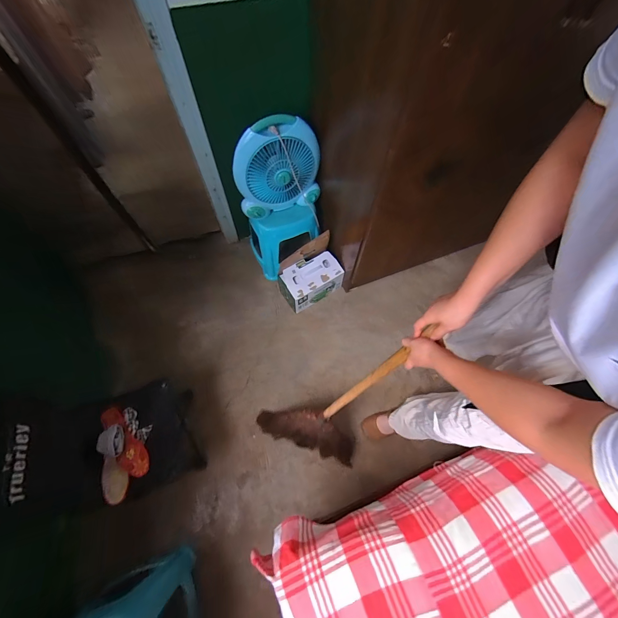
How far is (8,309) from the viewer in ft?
3.75

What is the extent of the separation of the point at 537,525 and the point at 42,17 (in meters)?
3.00

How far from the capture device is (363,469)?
3.538 feet

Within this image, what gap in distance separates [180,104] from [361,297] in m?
1.08

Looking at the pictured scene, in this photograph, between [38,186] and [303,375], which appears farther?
[38,186]

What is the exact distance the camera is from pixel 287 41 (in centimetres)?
90.7

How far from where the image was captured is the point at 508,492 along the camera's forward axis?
2.094 feet

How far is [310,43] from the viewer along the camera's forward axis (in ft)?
3.16

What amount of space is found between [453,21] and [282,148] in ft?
1.97

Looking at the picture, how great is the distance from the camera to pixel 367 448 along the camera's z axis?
111.9cm

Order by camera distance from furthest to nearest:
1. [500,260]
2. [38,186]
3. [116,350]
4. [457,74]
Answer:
[38,186], [116,350], [457,74], [500,260]

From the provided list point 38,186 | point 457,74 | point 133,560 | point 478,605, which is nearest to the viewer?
point 478,605

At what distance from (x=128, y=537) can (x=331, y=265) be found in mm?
1248

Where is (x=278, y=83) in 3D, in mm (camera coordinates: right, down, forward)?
(-121, -886, 1077)

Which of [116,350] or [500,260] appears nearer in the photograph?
[500,260]

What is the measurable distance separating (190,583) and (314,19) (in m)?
1.83

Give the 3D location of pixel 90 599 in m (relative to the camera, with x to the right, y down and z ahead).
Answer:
(-0.628, 0.834, 0.785)

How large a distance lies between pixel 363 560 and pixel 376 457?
1.769ft

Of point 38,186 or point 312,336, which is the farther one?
point 38,186

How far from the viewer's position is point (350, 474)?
3.502 ft

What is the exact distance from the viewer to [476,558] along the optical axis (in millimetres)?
572

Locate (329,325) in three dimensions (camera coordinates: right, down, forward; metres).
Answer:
(0.102, 0.083, 1.353)

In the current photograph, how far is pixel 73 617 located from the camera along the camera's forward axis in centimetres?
75.0
